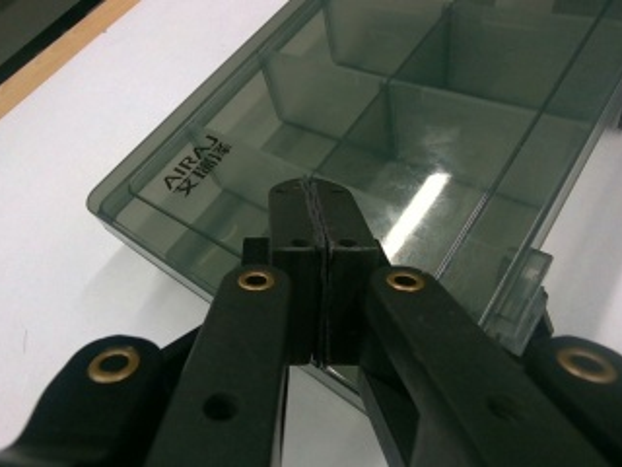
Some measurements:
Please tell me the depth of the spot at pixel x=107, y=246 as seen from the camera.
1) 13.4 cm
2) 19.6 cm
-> 2
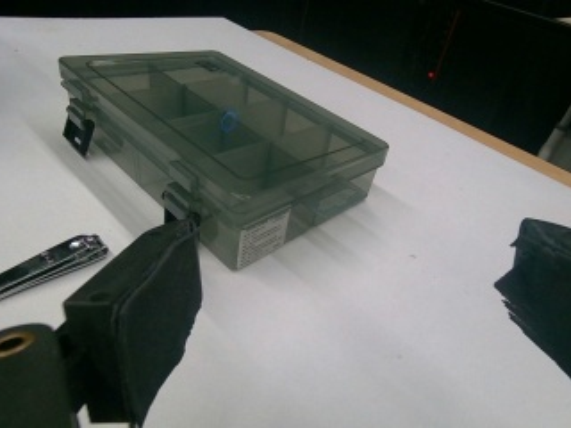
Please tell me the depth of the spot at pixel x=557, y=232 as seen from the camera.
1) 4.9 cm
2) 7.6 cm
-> 2
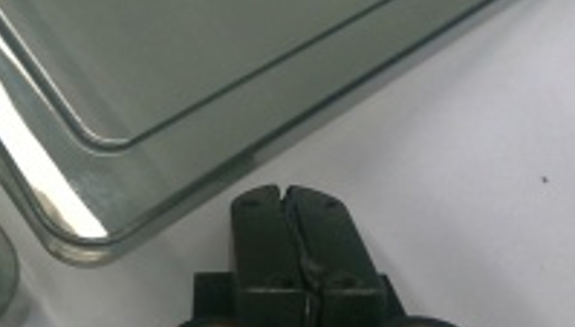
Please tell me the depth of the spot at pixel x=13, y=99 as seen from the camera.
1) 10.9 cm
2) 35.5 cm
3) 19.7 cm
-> 1
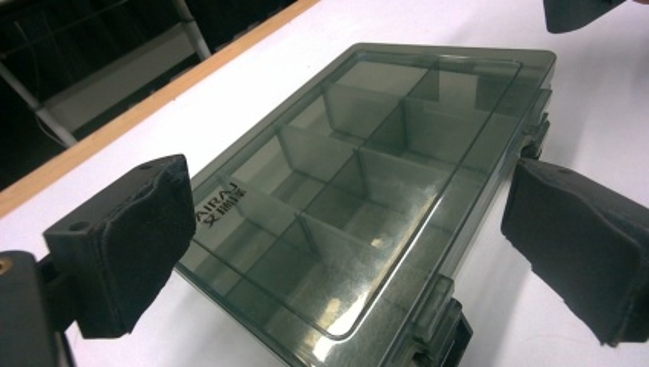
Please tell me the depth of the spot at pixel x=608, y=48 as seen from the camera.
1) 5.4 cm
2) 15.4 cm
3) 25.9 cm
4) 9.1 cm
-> 3
